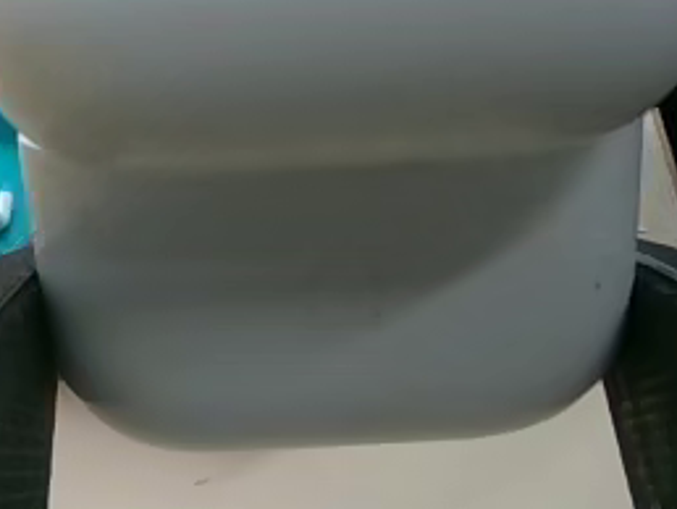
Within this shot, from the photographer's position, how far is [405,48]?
0.07 m

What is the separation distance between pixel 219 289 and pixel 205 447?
0.02 meters

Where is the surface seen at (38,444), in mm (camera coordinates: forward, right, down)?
(84, -25, 16)

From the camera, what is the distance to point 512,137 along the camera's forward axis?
0.08 m

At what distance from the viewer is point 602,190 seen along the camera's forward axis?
3.27 inches

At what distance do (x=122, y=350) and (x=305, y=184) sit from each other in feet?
0.07

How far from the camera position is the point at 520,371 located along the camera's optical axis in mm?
87

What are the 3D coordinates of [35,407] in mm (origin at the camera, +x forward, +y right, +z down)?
(84, -25, 13)

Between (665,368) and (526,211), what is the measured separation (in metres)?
0.02

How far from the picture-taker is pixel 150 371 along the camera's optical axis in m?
0.09

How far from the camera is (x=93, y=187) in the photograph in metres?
0.08

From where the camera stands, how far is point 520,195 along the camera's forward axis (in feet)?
0.27

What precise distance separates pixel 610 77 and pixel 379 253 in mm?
22

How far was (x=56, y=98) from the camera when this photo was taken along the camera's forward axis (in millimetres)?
71

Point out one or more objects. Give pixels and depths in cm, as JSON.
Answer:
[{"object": "case", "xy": [331, 127], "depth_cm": 7.3}]
